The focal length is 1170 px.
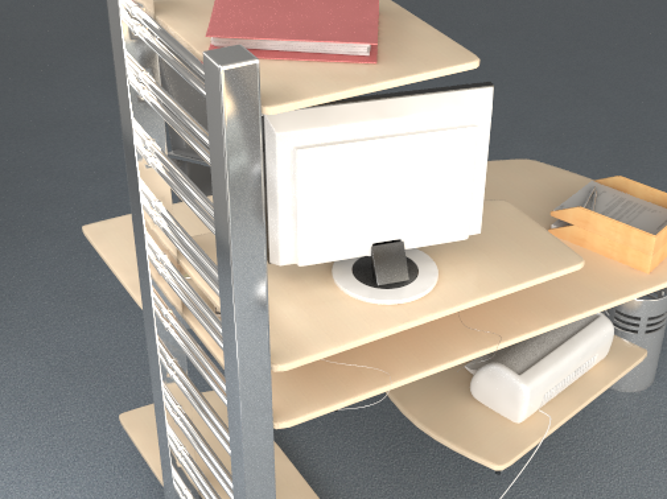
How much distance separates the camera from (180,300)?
2.83m

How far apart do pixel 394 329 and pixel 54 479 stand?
136cm

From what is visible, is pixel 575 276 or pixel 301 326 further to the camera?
pixel 575 276

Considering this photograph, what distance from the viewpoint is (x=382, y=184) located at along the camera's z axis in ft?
8.48

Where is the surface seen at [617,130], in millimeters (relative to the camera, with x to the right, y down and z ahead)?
(1295, -547, 5309)

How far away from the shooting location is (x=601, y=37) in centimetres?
620

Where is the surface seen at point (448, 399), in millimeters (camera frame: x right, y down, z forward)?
(324, 423, 3275)

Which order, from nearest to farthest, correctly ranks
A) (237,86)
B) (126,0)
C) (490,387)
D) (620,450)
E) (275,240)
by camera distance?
(237,86) < (126,0) < (275,240) < (490,387) < (620,450)

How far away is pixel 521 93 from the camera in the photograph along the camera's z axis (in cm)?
561

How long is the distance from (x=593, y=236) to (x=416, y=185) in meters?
0.69

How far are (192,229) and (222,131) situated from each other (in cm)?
110

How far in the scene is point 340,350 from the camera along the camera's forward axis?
249 centimetres

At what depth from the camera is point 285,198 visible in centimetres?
255

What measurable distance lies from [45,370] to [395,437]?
3.79 ft

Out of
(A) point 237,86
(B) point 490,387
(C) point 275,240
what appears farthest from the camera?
(B) point 490,387

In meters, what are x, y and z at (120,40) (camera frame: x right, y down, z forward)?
(-0.42, -0.42, 2.45)

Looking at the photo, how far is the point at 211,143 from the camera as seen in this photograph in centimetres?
216

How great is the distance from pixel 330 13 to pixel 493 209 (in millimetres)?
827

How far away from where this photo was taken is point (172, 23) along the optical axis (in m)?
2.41

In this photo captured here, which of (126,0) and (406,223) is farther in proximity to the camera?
(406,223)

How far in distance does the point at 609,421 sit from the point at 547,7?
3.50 m

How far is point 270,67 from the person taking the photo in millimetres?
2243
